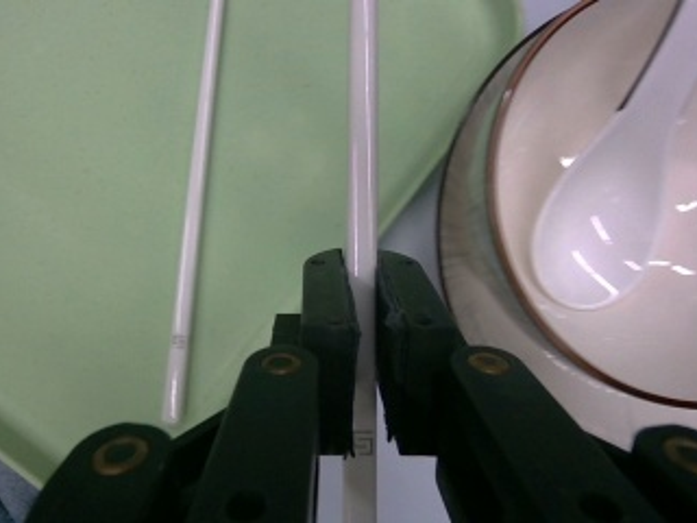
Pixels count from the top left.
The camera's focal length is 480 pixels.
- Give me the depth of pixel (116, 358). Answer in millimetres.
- ~178 mm
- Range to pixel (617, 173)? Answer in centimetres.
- ~16.2 cm
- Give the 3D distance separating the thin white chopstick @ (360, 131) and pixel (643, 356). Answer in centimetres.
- ~12.3 cm
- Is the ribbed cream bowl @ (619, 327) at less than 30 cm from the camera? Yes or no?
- yes
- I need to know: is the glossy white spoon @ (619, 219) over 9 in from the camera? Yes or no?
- no
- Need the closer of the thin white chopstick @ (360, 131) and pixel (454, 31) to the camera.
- the thin white chopstick @ (360, 131)
